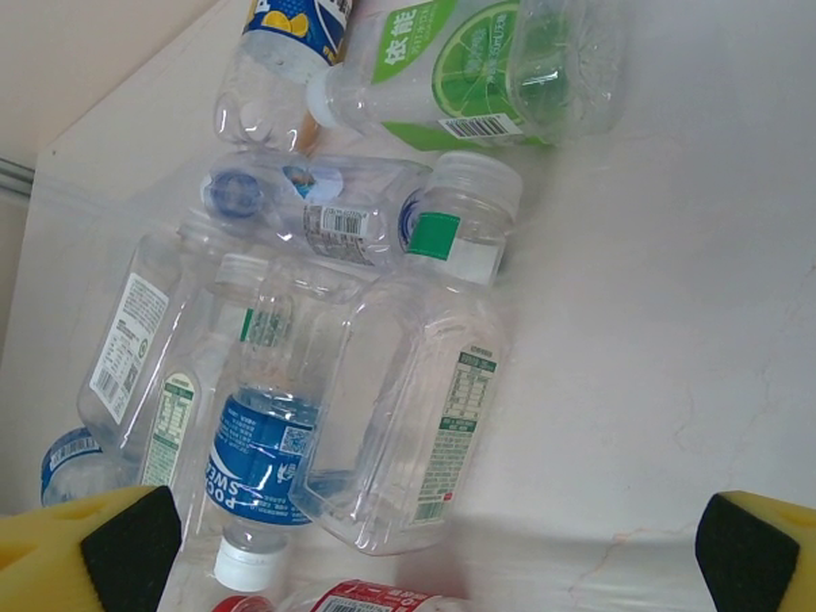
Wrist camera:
Which edge of the image, left or right, should be trimmed inward to remove the blue-labelled bottle near (264, 461) while keeping the lime-labelled bottle near (460, 68)?
Answer: left
Suppose the blue-labelled bottle near (264, 461) was accidentally set down in the lime-labelled bottle near (460, 68)'s spot. To return it, should it go right or left in this view?
Answer: left
